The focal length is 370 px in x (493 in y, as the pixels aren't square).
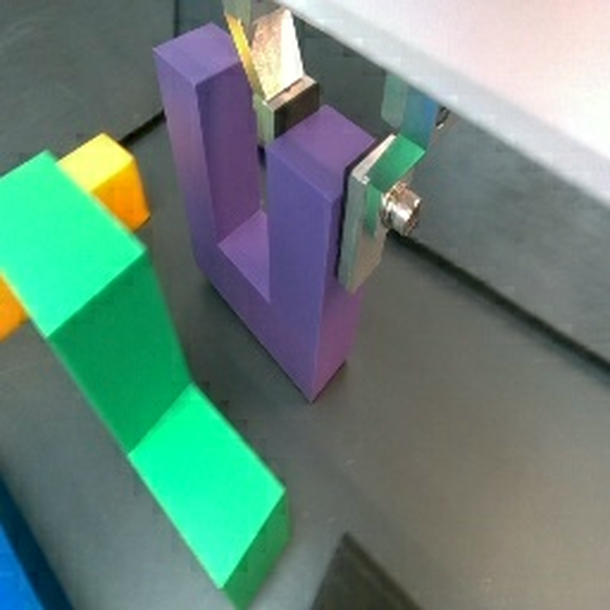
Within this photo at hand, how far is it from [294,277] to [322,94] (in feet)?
0.497

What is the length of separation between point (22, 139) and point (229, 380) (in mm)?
211

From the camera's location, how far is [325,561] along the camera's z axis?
0.519 feet

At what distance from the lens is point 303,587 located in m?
0.153

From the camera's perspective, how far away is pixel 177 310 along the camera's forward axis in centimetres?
22.5

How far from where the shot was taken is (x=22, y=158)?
0.265m

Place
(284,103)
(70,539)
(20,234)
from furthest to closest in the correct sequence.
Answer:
(70,539), (284,103), (20,234)

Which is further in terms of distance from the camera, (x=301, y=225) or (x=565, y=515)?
(x=565, y=515)

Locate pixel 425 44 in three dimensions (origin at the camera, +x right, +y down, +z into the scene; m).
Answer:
(0.023, -0.036, 0.066)

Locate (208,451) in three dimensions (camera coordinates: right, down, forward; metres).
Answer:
(-0.032, 0.039, 0.135)

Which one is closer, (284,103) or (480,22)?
(480,22)

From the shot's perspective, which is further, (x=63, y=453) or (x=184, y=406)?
(x=63, y=453)

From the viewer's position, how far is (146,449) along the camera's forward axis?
13.5cm

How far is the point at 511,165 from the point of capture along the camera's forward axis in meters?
0.216

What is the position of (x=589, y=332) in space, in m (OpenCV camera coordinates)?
(0.157, 0.010, 0.198)

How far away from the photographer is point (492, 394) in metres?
0.196

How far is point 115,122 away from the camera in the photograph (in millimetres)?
304

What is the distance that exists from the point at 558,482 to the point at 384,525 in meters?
0.085

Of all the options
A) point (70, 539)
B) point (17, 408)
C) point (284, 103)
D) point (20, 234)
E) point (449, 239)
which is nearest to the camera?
point (20, 234)

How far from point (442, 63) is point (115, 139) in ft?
0.992

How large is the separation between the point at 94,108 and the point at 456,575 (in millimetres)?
336

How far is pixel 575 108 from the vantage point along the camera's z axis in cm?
5.7
